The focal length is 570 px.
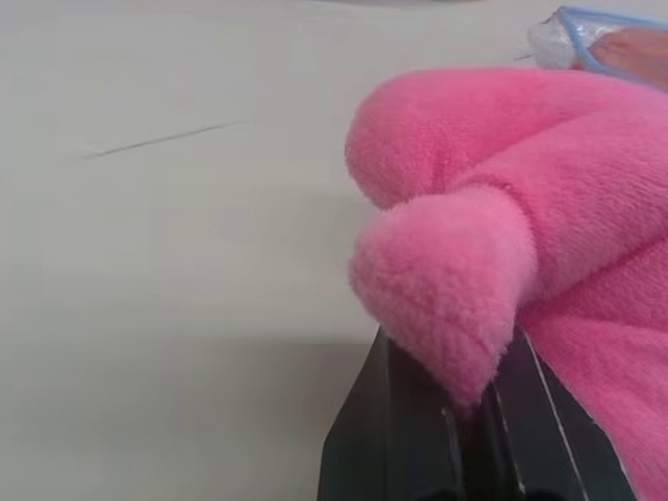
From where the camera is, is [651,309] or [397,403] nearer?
[397,403]

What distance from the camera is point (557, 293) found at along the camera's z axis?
8.8 centimetres

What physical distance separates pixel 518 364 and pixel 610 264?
0.03 m

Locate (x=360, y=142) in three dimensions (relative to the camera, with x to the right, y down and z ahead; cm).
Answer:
(0.5, -1.9, 10.0)

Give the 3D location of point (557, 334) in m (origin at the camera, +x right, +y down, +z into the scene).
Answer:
(0.036, 0.014, 0.089)

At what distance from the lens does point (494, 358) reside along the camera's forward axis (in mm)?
62

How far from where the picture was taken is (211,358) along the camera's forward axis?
0.464 feet

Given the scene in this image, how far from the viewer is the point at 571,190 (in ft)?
0.26

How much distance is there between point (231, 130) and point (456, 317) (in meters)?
0.19

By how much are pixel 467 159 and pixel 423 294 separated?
40mm

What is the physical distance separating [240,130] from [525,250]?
0.574ft

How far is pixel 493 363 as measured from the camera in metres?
0.06

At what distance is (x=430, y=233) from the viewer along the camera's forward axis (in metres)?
0.06

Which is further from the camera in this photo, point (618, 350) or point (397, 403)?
point (618, 350)

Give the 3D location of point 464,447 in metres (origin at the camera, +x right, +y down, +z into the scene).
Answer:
(0.016, 0.023, 0.065)

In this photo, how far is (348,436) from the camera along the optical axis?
60mm

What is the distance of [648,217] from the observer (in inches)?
3.16

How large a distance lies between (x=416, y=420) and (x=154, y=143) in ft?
0.61

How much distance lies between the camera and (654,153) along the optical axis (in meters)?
0.08
